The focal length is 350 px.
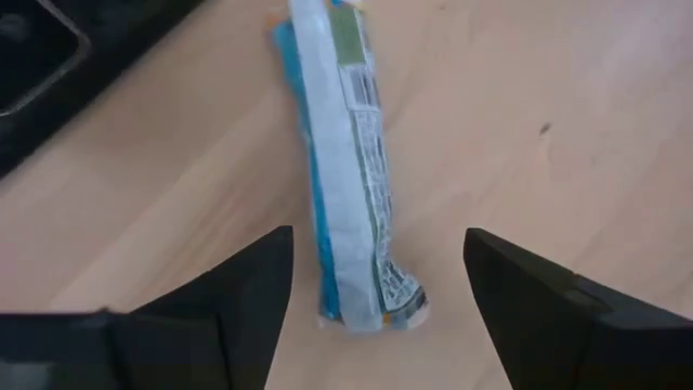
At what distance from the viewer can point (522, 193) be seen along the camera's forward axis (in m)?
0.145

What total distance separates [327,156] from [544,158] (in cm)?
9.5

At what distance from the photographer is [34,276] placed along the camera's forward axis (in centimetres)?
12.7

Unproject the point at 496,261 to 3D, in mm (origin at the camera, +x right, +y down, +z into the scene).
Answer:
(37, 17, 86)

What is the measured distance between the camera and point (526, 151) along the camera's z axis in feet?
0.482

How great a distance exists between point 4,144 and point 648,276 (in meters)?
0.258

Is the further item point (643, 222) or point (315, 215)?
point (643, 222)

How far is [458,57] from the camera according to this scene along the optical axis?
0.494ft

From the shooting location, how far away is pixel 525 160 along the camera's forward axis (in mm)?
147

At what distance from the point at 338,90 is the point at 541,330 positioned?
0.092 metres

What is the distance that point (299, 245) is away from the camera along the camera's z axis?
0.444ft

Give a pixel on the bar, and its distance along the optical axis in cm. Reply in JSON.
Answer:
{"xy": [347, 163], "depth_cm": 11.5}

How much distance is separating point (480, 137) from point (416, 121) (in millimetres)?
28

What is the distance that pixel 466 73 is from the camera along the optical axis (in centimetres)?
15.0

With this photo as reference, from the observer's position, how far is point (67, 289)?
128 millimetres

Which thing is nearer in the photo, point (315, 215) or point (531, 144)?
point (315, 215)

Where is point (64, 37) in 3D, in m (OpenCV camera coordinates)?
(-0.097, -0.054, 0.119)
